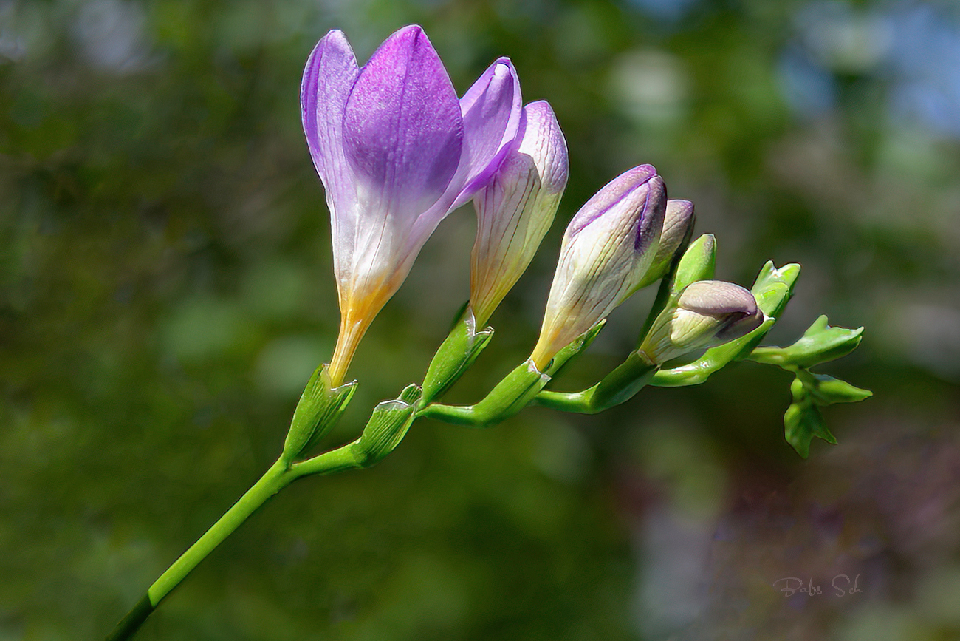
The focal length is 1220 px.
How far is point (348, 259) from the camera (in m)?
0.160
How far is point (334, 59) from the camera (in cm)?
15.3
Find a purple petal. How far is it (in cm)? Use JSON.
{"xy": [403, 128], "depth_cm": 14.6}
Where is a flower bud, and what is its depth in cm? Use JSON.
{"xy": [517, 208], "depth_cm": 16.4}
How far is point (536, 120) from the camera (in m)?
0.163
